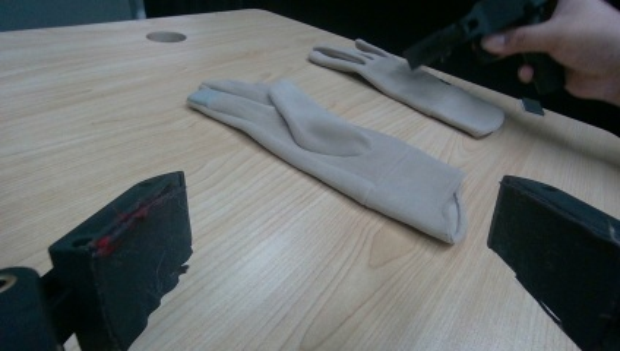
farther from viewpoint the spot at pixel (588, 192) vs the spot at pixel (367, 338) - the spot at pixel (588, 192)
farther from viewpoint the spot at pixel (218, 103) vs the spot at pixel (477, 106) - the spot at pixel (477, 106)
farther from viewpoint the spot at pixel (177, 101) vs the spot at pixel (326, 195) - the spot at pixel (177, 101)
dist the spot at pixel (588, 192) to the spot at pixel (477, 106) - 13.6 cm
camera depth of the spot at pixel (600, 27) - 26.4 cm
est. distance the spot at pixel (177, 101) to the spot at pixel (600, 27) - 36.7 cm
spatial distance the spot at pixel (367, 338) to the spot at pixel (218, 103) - 21.3 cm
